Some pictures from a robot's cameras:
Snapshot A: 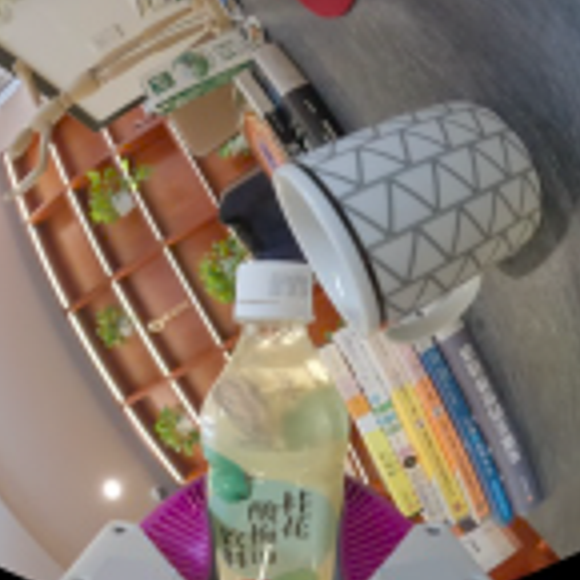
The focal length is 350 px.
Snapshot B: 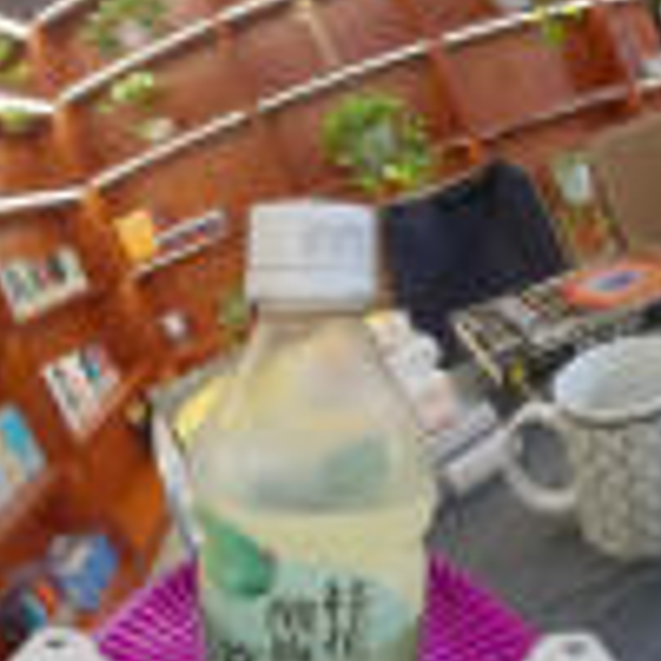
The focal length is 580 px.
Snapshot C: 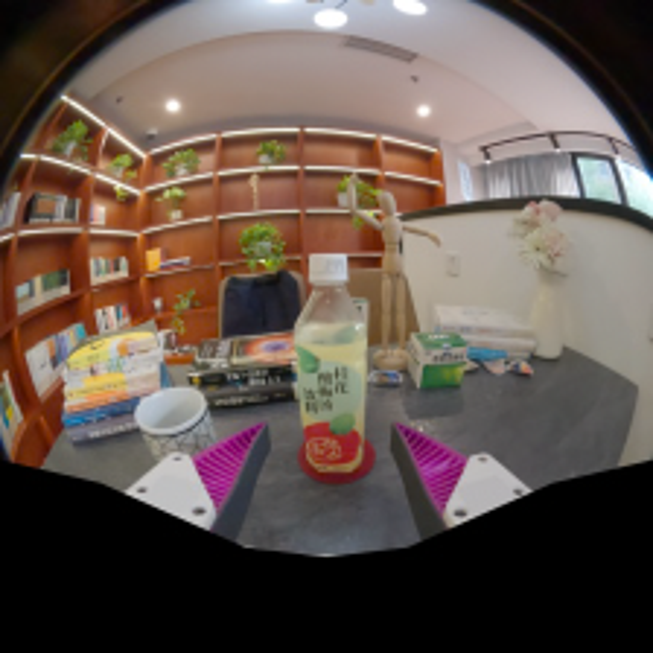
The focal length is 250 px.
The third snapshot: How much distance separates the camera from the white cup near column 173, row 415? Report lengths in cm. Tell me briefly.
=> 22 centimetres from the camera.
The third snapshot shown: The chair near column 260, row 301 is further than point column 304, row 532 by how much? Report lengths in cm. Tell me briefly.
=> It's 82 centimetres deeper.
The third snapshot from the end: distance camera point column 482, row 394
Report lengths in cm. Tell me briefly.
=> It's roughly 22 centimetres from the lens.
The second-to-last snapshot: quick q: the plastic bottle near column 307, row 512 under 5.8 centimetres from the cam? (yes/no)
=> No.
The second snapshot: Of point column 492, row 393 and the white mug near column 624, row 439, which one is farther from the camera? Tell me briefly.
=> Point column 492, row 393, I'd say.
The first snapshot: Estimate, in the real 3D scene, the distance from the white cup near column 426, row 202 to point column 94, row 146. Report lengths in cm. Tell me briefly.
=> Roughly 284 centimetres in a straight line.
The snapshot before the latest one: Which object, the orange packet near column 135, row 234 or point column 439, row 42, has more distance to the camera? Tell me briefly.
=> Farther: the orange packet near column 135, row 234
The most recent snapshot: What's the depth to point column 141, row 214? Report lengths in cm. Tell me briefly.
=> It's about 178 centimetres away.
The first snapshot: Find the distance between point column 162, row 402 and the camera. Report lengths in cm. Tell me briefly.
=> The depth is 238 centimetres.
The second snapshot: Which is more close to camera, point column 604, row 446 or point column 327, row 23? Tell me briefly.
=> Going with point column 604, row 446.
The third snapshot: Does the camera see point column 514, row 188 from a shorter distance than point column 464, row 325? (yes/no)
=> No.
